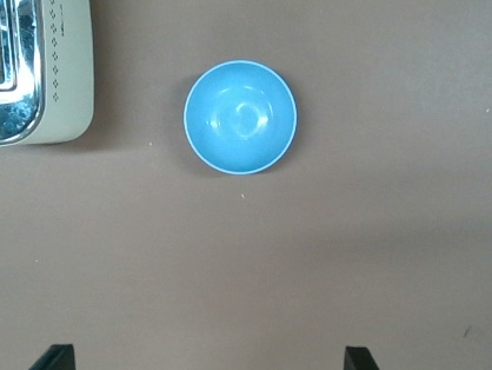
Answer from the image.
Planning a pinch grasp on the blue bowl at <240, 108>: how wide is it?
Something like 13 cm.
